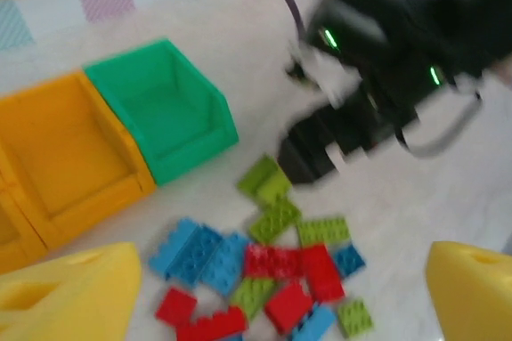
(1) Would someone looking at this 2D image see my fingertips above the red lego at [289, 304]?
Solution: Yes
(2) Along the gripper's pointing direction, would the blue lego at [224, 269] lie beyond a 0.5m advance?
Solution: No
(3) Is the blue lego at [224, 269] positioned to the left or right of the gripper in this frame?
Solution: left
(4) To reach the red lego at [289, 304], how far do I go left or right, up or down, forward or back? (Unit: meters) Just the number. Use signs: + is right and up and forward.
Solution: [+0.010, -0.245, +0.172]
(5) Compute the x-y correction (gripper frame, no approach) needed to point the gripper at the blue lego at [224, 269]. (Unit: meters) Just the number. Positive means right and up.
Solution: [-0.060, -0.229]
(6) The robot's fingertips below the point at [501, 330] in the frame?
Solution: No
